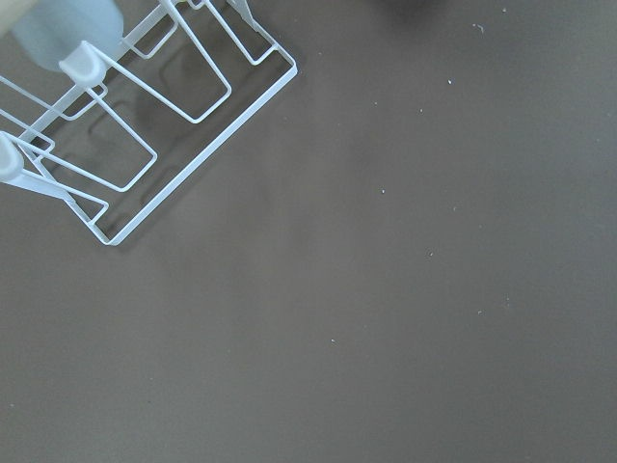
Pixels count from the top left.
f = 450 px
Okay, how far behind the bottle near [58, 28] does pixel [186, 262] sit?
9.9 cm
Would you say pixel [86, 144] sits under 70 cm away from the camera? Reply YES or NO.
YES
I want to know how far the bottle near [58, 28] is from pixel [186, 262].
19.5 cm
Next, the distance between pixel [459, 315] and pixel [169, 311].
24.3 cm
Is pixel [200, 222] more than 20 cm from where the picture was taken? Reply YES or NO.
YES
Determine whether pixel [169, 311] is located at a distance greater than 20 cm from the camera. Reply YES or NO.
YES
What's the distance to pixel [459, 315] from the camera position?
36.7 cm
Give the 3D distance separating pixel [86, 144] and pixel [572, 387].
45.9 cm
